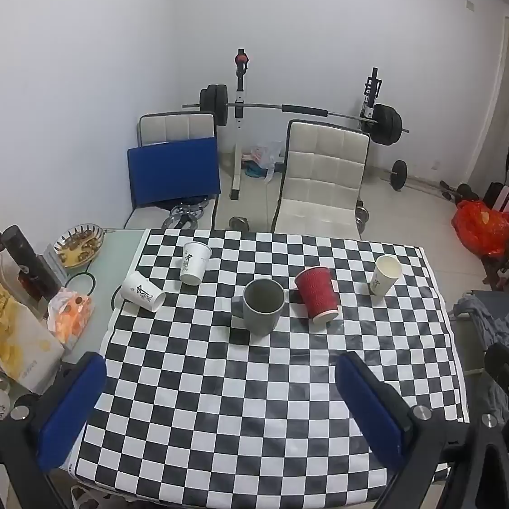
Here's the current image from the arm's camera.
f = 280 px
The longest visible dimension of the red ribbed paper cup at column 313, row 282 is 12.9 centimetres.
Measured point to point, the red ribbed paper cup at column 313, row 282 and the white paper cup at column 195, row 254 are 28.7 centimetres apart.
The depth of the red ribbed paper cup at column 313, row 282 is 59.1 centimetres.
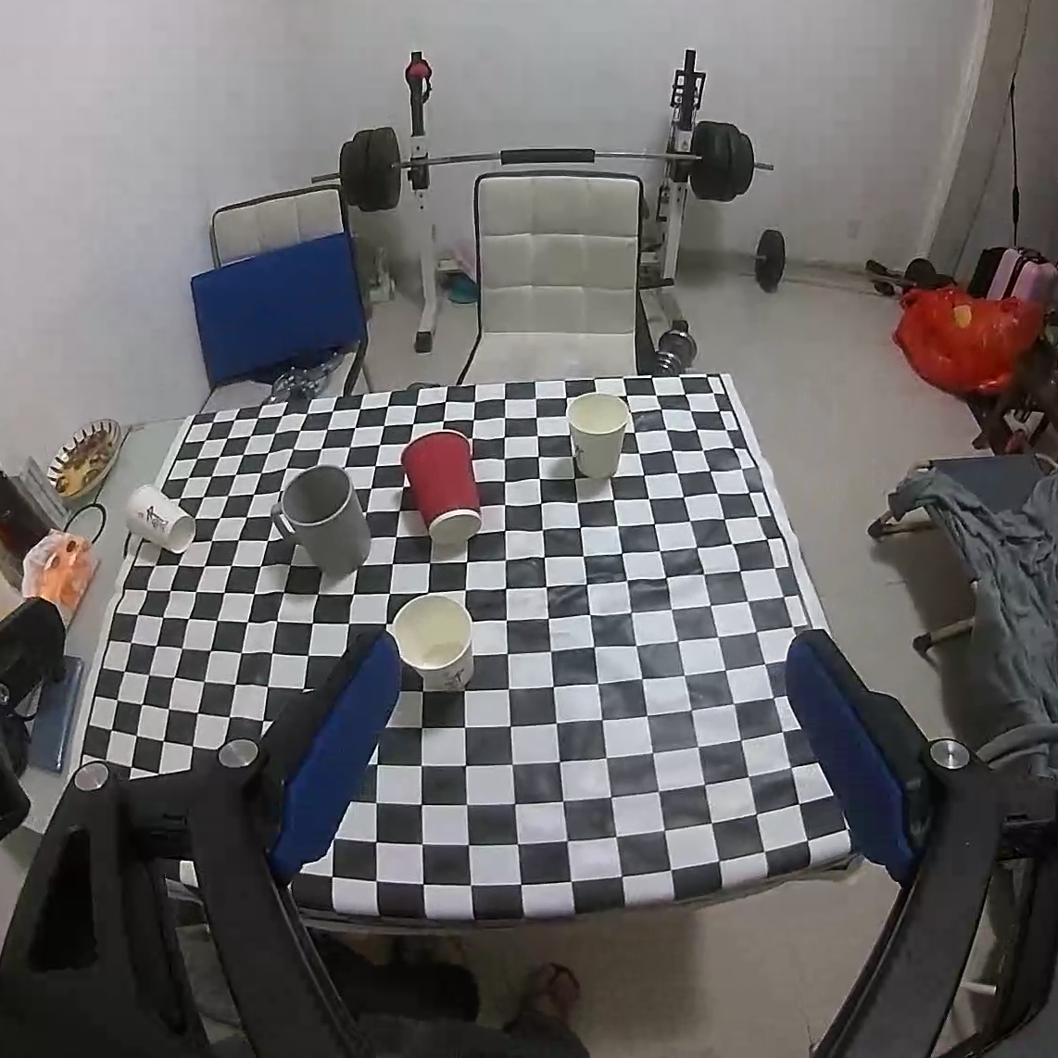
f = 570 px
The longest visible dimension of the red paper cup at column 438, row 461 is 13.1 centimetres.
Measured point to point, the orange bag at column 963, row 345 and the red paper cup at column 438, row 461 are 218.2 centimetres apart.
The depth of the red paper cup at column 438, row 461 is 63.5 centimetres.
